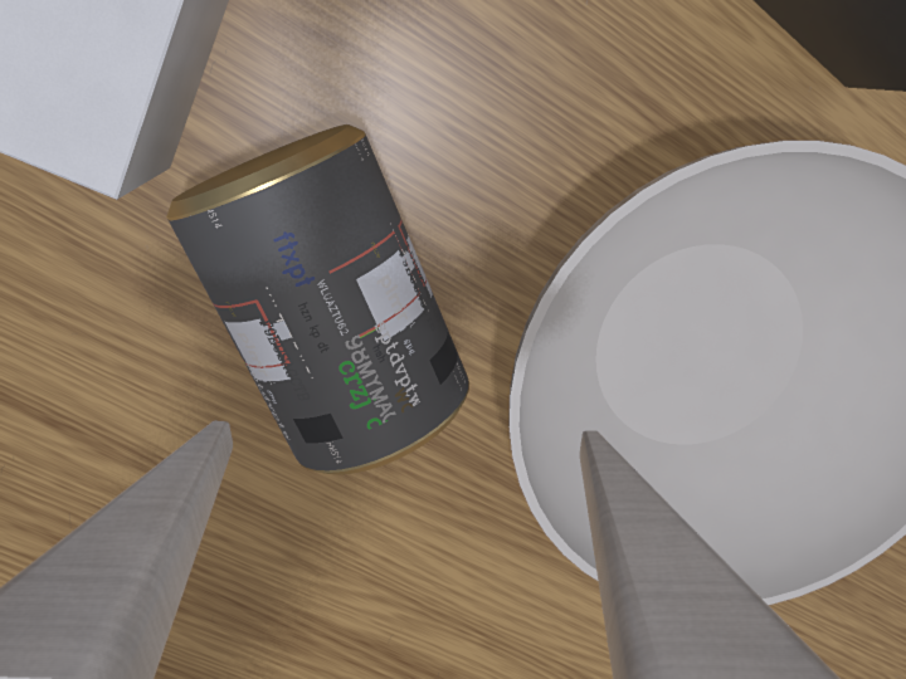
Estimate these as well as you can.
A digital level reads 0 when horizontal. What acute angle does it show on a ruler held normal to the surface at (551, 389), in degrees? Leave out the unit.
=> 45
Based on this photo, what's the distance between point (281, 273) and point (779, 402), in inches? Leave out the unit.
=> 9
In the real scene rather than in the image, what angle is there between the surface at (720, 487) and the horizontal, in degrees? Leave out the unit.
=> 40
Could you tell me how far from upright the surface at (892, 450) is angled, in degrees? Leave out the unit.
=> 32
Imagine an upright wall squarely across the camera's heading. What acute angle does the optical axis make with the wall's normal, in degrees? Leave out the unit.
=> 69
